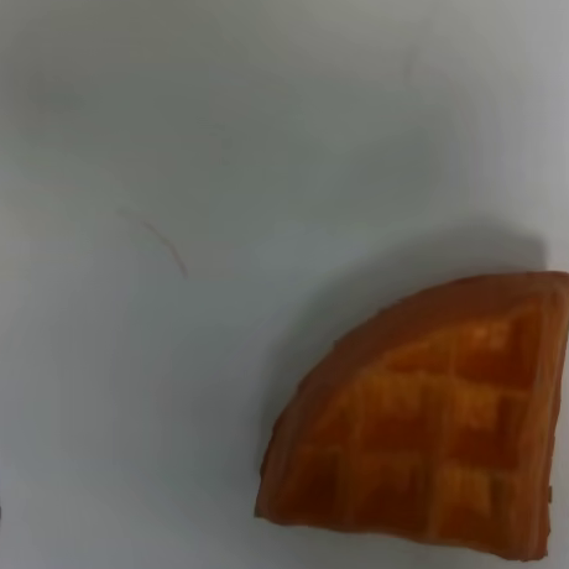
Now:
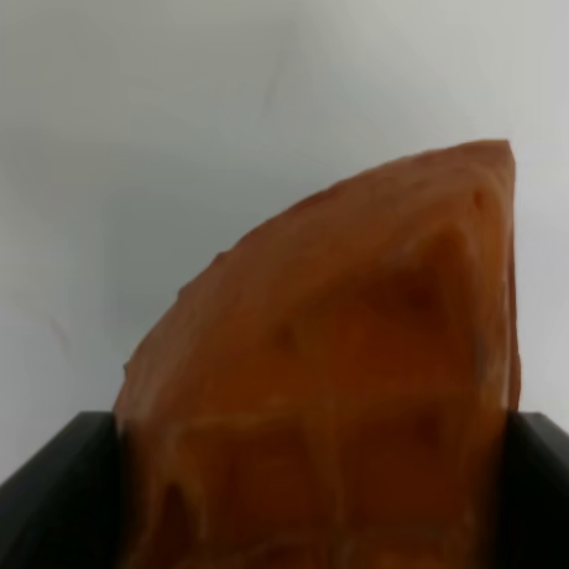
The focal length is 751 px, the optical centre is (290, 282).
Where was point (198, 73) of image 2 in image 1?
[339, 32]
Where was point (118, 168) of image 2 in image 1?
[251, 116]
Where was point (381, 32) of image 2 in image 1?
[521, 8]
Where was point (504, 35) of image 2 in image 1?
out of view
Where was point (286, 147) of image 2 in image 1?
[414, 110]
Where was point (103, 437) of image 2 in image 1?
on the gripper
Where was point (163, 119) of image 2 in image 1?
[300, 73]
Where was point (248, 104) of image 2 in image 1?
[382, 66]
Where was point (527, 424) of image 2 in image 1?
on the gripper
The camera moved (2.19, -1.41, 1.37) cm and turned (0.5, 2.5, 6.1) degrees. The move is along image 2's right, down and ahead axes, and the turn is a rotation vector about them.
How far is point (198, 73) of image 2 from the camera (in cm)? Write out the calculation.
Same point in image 1: (339, 32)
Lens distortion: small
With the camera's turn undone = (339, 32) rotated by (-0.5, -2.5, -6.1) degrees = (280, 37)
Disparity in x = 280 - 198 = 82 px
Pixels from centre = 280 - 290 = -10 px
Depth = (focal length * move right - pixels from centre * move ahead) / disparity = (751 * 2.19 - (-10) * 1.37) / 82 = (1644.69 - (-13.7)) / 82 = 1658.39 / 82 = 20.2 cm
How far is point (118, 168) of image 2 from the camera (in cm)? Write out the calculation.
Same point in image 1: (251, 116)
Lens distortion: small
With the camera's turn undone = (251, 116) rotated by (-0.5, -2.5, -6.1) degrees = (201, 129)
Disparity in x = 201 - 118 = 83 px
Pixels from centre = 201 - 290 = -89 px
Depth = (focal length * move right - pixels from centre * move ahead) / disparity = (751 * 2.19 - (-89) * 1.37) / 83 = (1644.69 - (-121.93)) / 83 = 1766.62 / 83 = 21.3 cm
